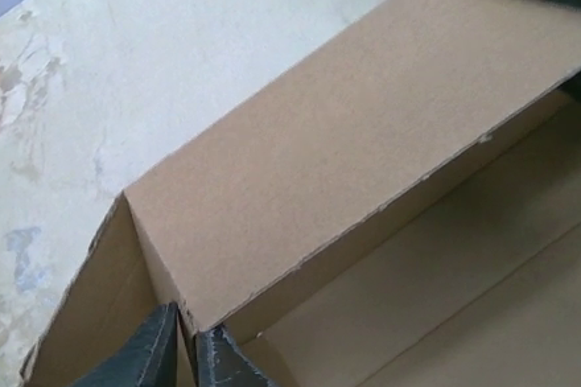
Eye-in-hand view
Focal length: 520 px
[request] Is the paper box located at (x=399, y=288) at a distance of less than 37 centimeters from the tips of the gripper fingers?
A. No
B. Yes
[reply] B. Yes
